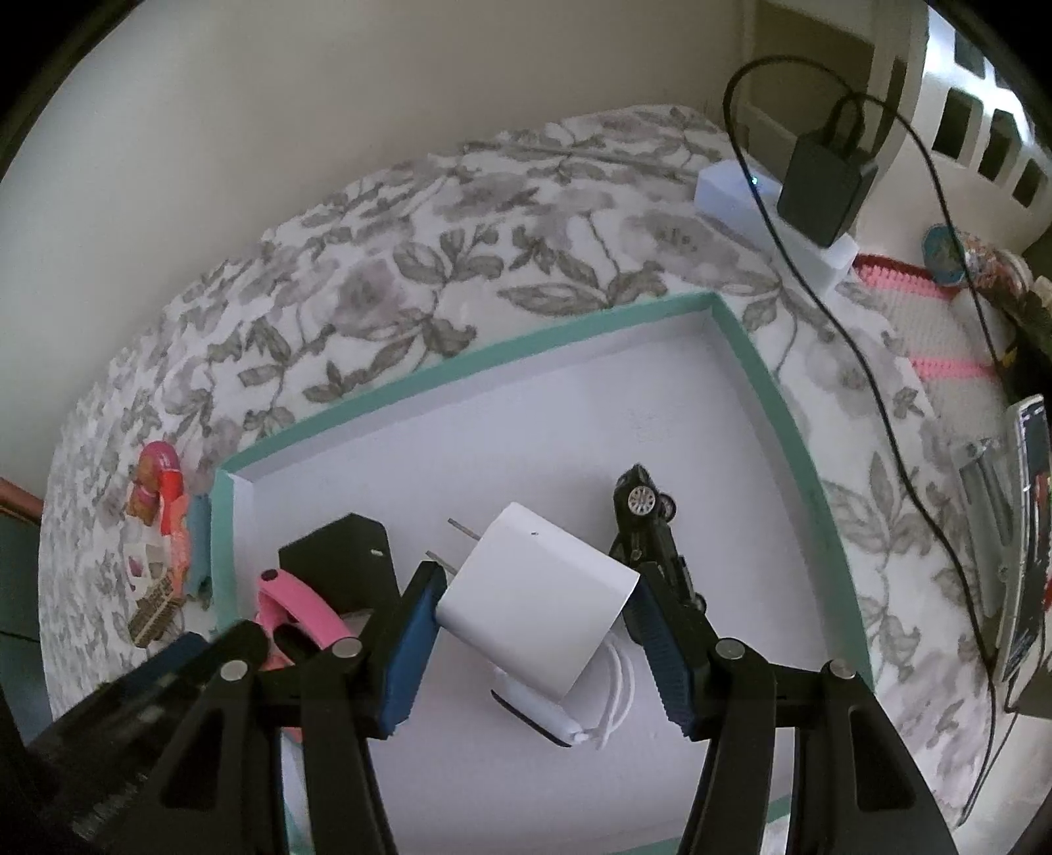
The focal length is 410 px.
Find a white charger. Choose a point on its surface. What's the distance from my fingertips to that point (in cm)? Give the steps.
Where the fingertips would meet: pixel (536, 574), depth ≈ 12.9 cm
White charger: pixel (540, 615), depth ≈ 9.7 cm
Forward = object depth - fingertip depth = 9.7 - 12.9 = -3.2 cm
Right of the fingertips ≈ 0.1 cm
Down from the fingertips ≈ 0.2 cm
Distance = √(forward² + right² + down²) = √((-3.2)² + 0.1² + 0.2²) = 3.2 cm
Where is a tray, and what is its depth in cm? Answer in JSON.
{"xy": [763, 389], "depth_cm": 15.7}
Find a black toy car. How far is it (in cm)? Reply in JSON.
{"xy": [648, 533], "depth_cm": 13.6}
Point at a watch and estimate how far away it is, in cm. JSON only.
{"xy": [303, 604], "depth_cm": 13.9}
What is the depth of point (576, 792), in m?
0.13
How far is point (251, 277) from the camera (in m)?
0.30
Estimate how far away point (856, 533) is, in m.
0.15
